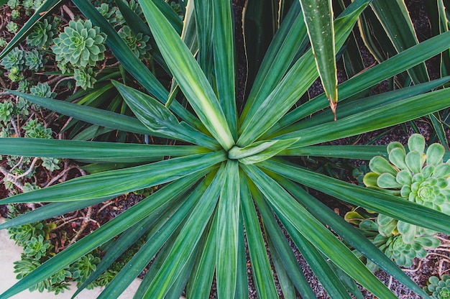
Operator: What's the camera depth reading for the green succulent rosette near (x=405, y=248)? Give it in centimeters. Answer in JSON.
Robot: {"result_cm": 101.6}
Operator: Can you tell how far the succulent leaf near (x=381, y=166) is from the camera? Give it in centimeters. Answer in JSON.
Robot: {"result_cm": 92.7}
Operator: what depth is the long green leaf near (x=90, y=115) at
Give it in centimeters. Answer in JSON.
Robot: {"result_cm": 97.7}
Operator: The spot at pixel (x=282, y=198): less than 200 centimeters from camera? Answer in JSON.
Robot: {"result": true}
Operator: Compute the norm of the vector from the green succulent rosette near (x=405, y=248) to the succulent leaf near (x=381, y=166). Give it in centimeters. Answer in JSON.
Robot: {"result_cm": 20.4}
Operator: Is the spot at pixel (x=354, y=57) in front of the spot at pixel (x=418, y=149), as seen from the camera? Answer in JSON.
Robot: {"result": false}
